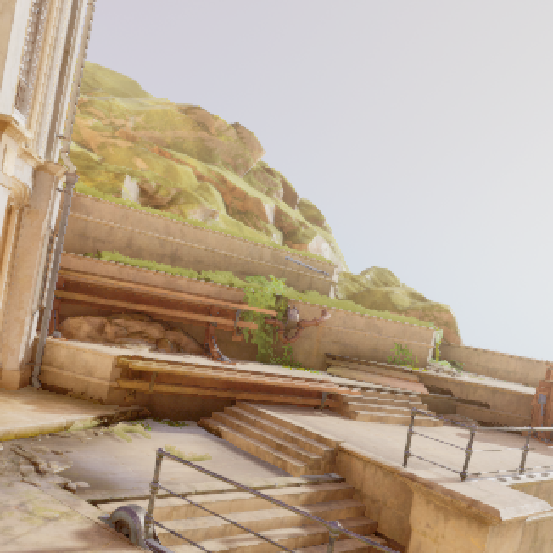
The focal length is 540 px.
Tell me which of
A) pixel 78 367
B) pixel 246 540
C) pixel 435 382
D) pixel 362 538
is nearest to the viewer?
pixel 362 538

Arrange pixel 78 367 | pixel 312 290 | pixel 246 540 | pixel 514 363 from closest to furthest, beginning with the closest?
pixel 246 540, pixel 78 367, pixel 312 290, pixel 514 363

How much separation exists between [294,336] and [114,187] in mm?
7914

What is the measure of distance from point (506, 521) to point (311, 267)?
12.1m

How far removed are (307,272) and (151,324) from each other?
6588mm

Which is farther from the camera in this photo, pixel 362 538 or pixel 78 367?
pixel 78 367

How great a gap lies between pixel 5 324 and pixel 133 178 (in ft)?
32.1

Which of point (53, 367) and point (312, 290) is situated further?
point (312, 290)

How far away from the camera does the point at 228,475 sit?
27.3ft

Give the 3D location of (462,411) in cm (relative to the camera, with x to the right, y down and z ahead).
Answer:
(546, 406, 1611)

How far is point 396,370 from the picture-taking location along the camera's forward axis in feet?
53.3

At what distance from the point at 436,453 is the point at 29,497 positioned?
7.72m

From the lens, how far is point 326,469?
31.4 feet

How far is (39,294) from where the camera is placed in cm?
1062

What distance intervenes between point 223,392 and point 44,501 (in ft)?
19.1

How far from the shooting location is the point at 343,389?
12845 millimetres

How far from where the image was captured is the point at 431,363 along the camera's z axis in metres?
18.7

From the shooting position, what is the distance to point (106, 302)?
12.9 meters

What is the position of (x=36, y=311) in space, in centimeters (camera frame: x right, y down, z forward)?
(-486, 74, 1068)

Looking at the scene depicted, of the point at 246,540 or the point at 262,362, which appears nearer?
the point at 246,540

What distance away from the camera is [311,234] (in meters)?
27.0

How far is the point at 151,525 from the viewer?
549 cm

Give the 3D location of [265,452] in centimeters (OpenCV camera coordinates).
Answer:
(-21, 324, 966)
